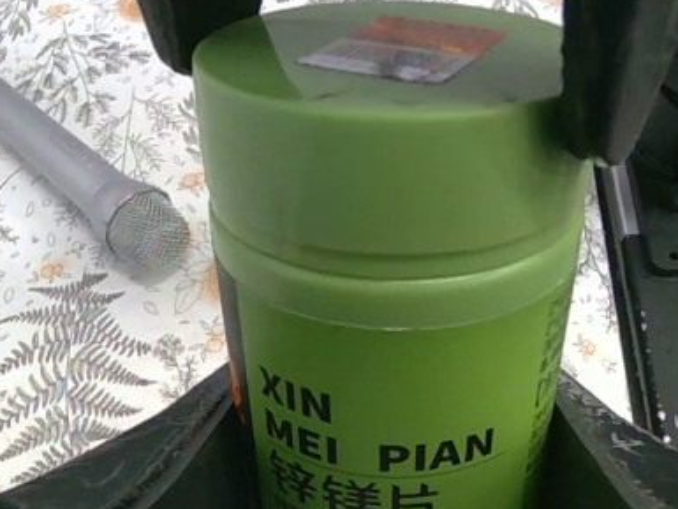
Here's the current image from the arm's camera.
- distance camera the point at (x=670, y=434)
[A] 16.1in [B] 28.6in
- A
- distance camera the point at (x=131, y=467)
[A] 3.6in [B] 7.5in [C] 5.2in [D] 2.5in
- A
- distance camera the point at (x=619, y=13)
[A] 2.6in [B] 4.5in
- A
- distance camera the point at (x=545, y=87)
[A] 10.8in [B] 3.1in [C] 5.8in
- B
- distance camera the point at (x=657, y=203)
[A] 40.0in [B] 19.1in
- B
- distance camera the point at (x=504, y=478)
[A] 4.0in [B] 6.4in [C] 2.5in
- A
